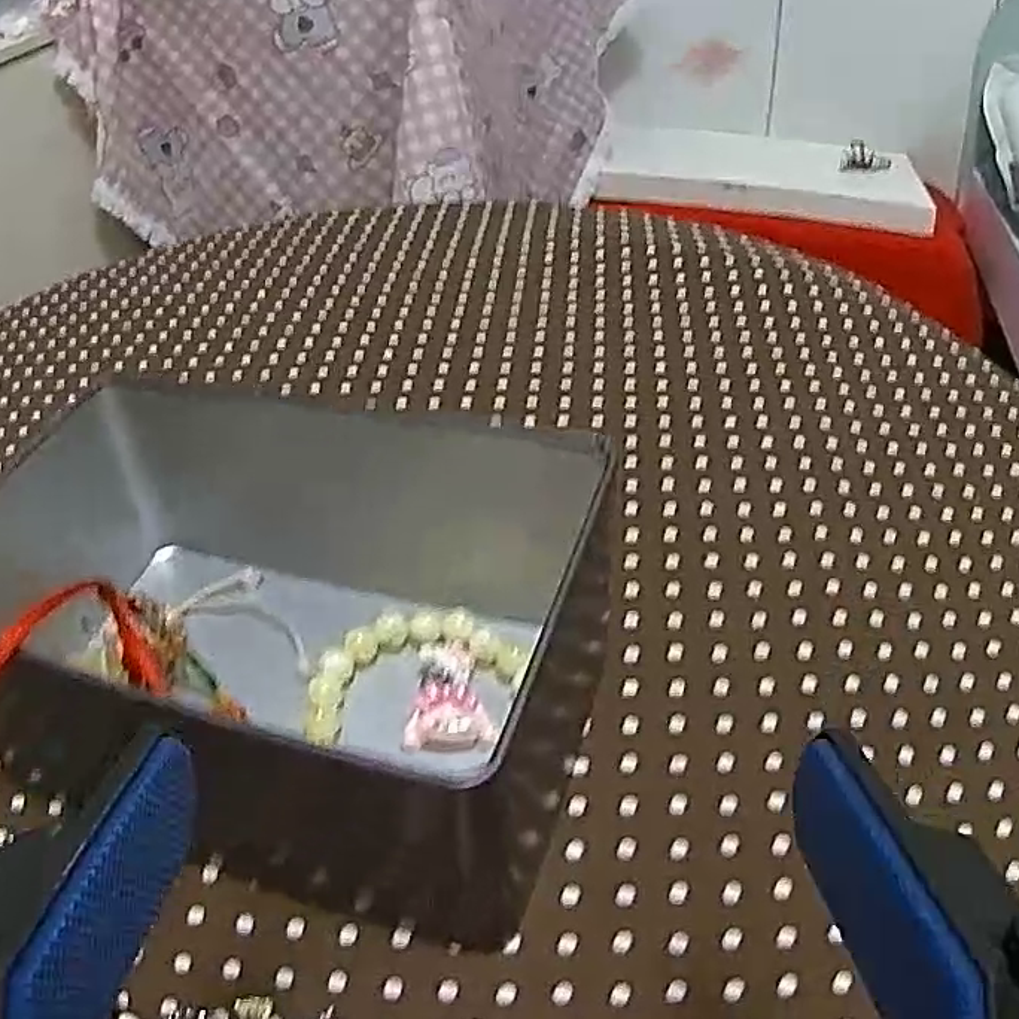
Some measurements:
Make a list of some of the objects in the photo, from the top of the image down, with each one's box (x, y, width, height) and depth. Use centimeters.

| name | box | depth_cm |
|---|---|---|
| white box | [591, 127, 345, 110] | 134.8 |
| pink charm | [402, 642, 97, 110] | 21.7 |

